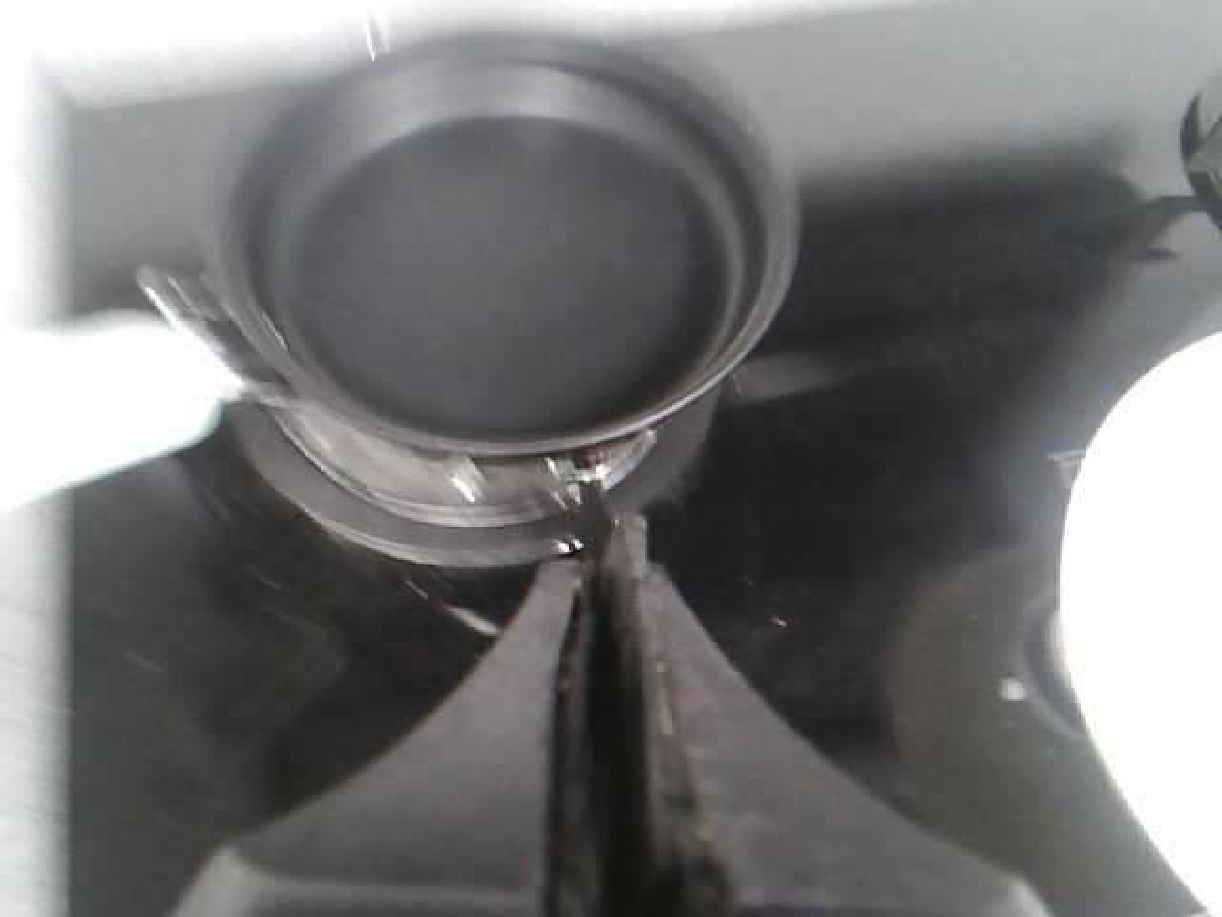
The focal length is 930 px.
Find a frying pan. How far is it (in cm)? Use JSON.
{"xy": [503, 243], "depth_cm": 30.6}
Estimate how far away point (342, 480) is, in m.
0.314
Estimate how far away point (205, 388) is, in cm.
22.9
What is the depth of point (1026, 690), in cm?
30.1
